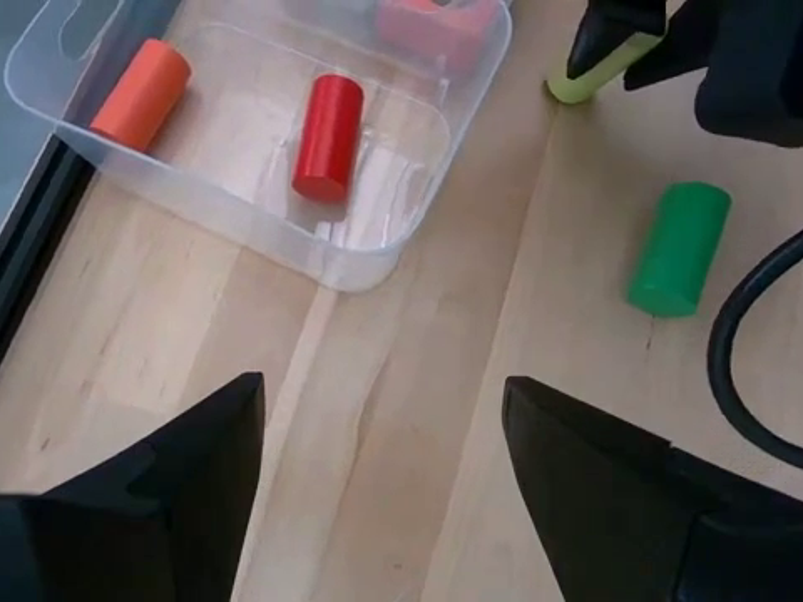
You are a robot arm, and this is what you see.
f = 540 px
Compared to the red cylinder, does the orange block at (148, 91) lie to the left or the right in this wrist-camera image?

Left.

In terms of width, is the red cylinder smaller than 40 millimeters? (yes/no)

Yes.

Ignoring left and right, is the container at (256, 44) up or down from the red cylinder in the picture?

Up.

